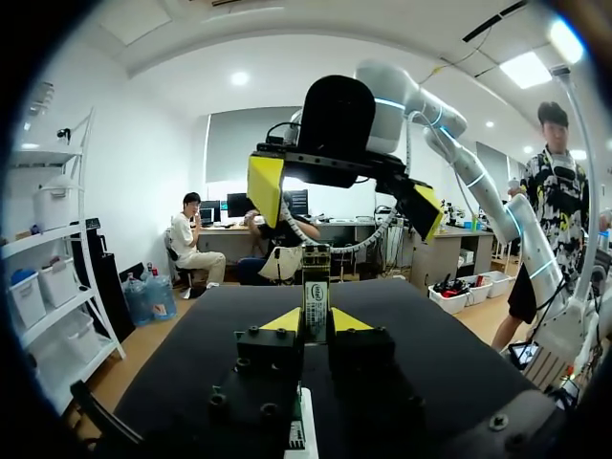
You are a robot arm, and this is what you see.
depth of the spot at pixel 351,345 ... 0.07 m
sensor-to-spot at pixel 369,292 distance ... 0.59 m
camera depth of the spot at pixel 214,330 ... 0.38 m
the spot at pixel 169,270 z-depth ... 2.27 m
camera depth of the spot at pixel 368,195 ... 2.90 m
range the spot at pixel 368,195 to the spot at pixel 369,292 ... 2.51 m
camera range to the spot at pixel 221,246 ... 2.81 m
range the spot at pixel 169,270 to the spot at pixel 203,133 ... 2.23 m
